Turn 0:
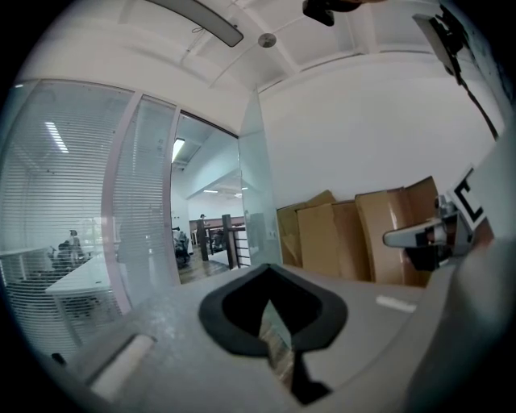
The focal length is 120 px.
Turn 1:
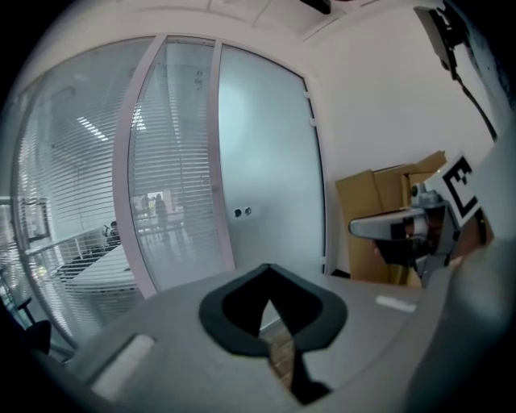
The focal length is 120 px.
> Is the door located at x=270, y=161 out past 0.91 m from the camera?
No.
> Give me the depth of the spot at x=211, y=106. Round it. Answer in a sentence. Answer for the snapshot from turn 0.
The camera is separated from the spot at x=211, y=106 by 1.18 m.
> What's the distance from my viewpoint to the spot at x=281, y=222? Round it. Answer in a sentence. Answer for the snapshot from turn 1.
Seen from the camera, the spot at x=281, y=222 lies at a depth of 0.76 m.
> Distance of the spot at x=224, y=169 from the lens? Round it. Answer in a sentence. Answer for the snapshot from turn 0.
The spot at x=224, y=169 lies at roughly 2.43 m from the camera.
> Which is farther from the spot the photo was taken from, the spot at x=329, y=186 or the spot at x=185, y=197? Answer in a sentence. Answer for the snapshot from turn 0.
Between the spot at x=329, y=186 and the spot at x=185, y=197, the object deeper in the scene is the spot at x=185, y=197.
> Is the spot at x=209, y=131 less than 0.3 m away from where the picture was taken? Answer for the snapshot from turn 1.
No.
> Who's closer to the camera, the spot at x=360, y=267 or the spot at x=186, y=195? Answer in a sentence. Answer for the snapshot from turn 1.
In the depth comparison of the spot at x=360, y=267 and the spot at x=186, y=195, the closer one is the spot at x=186, y=195.
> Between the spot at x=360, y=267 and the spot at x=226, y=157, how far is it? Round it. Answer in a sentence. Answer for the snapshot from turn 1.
The segment joining the spot at x=226, y=157 and the spot at x=360, y=267 has a length of 1.08 m.
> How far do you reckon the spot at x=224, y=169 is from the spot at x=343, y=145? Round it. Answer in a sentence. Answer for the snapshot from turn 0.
Between the spot at x=224, y=169 and the spot at x=343, y=145, the distance is 2.14 m.
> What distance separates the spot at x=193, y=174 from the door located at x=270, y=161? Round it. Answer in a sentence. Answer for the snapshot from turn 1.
As the crow flies, the spot at x=193, y=174 to the door located at x=270, y=161 is 0.44 m.
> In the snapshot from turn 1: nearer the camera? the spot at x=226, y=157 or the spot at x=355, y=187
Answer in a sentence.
Measured from the camera, the closer of the spot at x=226, y=157 and the spot at x=355, y=187 is the spot at x=226, y=157.
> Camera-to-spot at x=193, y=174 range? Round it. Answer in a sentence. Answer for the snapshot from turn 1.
The spot at x=193, y=174 is at a depth of 0.49 m.
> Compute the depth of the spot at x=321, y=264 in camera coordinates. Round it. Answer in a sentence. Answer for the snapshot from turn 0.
The spot at x=321, y=264 has a depth from the camera of 0.79 m.
